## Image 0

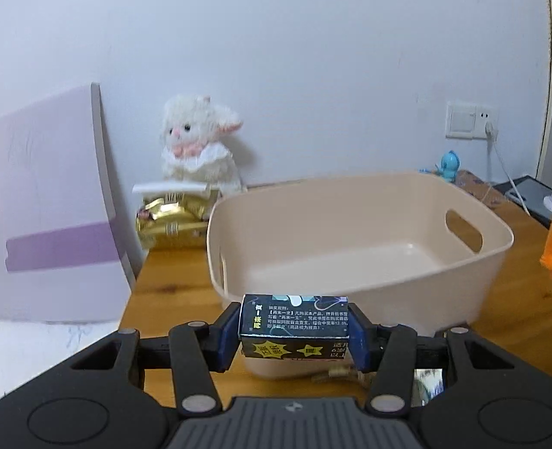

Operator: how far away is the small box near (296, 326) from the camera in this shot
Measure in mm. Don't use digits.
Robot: one hundred thirty-two millimetres
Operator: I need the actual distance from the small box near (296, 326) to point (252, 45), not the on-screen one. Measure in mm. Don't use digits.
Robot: five hundred ninety-eight millimetres
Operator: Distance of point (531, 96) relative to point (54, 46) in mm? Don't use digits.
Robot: one thousand two hundred twenty-two millimetres
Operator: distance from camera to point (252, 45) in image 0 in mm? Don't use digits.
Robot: five hundred seventy-three millimetres
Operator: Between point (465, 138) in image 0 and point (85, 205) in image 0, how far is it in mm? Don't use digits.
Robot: nine hundred seven millimetres
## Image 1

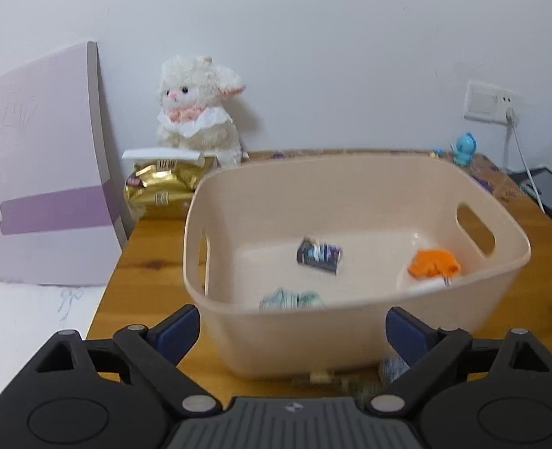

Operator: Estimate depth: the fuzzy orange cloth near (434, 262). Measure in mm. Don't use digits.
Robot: three hundred forty millimetres
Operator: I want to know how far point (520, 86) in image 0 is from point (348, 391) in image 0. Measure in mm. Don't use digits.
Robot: eight hundred eighty-one millimetres
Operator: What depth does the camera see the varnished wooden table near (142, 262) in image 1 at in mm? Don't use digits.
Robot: four hundred four millimetres
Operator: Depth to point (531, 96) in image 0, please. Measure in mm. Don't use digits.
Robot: six hundred forty-two millimetres
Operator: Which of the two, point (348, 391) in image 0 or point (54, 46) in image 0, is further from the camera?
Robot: point (54, 46) in image 0
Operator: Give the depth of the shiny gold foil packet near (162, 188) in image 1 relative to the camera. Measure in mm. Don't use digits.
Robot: four hundred sixty-one millimetres
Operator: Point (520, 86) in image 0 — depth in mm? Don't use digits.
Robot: six hundred twenty-nine millimetres
